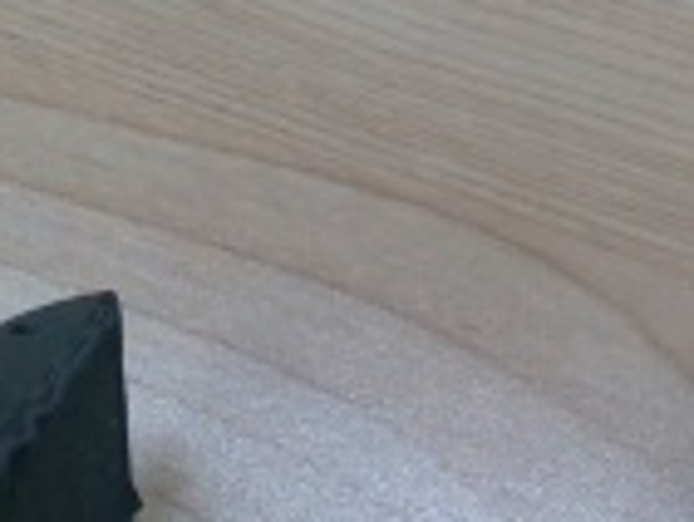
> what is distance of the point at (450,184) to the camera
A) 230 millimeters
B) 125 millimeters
B
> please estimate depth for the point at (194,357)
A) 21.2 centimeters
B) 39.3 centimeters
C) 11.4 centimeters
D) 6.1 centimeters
C
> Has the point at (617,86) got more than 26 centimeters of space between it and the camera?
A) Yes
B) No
B
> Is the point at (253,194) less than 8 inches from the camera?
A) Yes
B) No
A
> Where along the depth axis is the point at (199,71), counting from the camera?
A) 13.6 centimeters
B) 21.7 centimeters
A
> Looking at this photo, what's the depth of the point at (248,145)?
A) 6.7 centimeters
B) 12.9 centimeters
B
